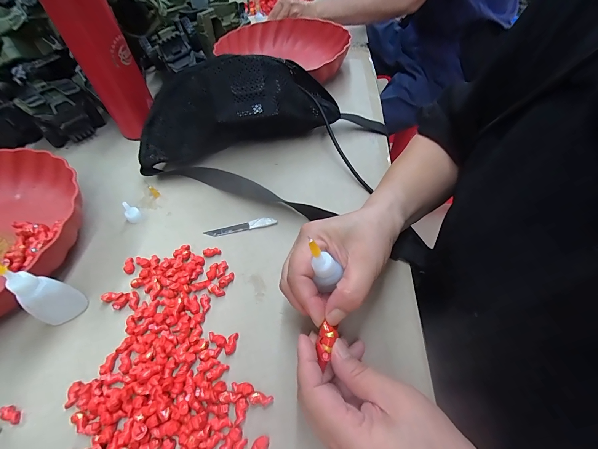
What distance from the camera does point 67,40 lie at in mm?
363

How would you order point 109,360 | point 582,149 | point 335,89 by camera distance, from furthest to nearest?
point 335,89 → point 109,360 → point 582,149

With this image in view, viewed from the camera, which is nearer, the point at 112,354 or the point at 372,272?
the point at 372,272

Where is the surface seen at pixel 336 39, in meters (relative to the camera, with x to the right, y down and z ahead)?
(0.074, -0.370, 0.590)

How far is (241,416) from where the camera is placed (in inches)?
8.69

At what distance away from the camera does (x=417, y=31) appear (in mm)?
910

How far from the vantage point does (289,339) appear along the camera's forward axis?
25.9cm

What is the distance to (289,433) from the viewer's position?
215 millimetres

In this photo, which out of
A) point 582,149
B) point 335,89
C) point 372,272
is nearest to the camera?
point 582,149

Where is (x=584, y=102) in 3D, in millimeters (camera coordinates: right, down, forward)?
(158, -67, 163)

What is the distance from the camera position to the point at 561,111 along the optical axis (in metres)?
0.178

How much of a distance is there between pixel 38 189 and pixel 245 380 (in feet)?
1.193

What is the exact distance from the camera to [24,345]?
0.267m

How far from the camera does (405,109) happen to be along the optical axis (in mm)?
818

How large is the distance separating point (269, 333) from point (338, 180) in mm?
207

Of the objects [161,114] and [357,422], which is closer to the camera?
[357,422]

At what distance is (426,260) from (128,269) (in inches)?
12.03

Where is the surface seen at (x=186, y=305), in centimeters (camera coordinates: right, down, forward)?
(-10.6, 7.6, 27.8)

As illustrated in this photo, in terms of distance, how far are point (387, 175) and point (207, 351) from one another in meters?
0.256

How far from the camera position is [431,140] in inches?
12.91

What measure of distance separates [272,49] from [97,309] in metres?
0.576

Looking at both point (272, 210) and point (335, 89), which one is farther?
point (335, 89)
